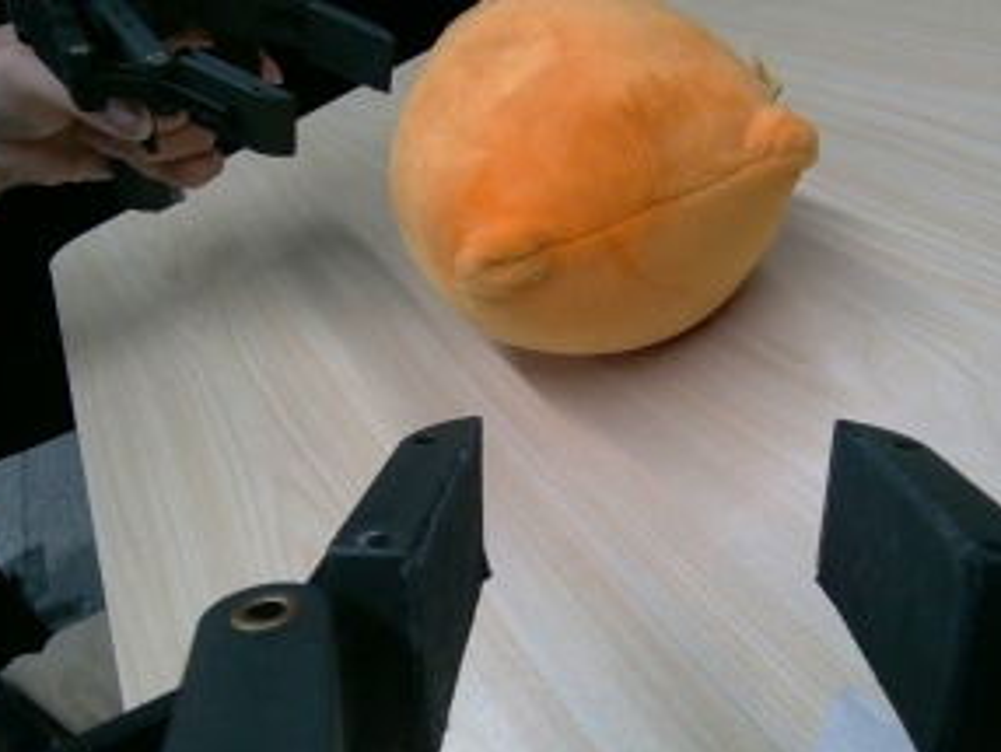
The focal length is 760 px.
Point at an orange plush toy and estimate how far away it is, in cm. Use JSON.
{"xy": [603, 152], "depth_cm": 20.3}
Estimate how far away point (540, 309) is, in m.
0.22
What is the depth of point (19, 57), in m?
0.29
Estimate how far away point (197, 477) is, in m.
0.29
